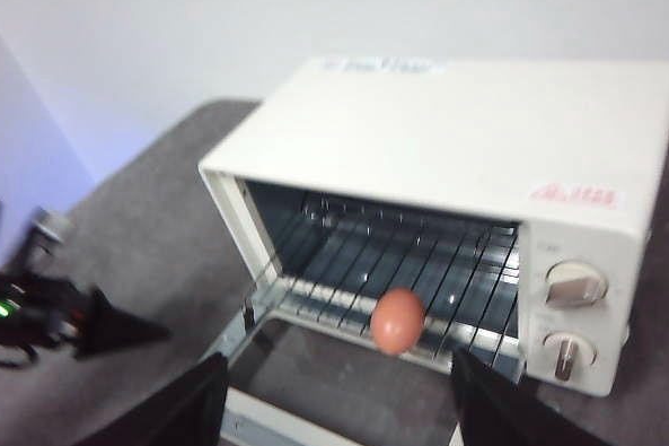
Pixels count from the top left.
do i go right to grab the egg located at 396,318? (Y/N)
Answer:
Y.
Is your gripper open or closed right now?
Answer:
It's open.
In the direction the gripper is pointing, how far off is the egg located at 396,318 in mm? Leave out the unit.
Answer:
270
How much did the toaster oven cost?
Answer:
I can't tell from the photo.
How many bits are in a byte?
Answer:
Eight bits.
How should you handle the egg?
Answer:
Gently, with a light grip.
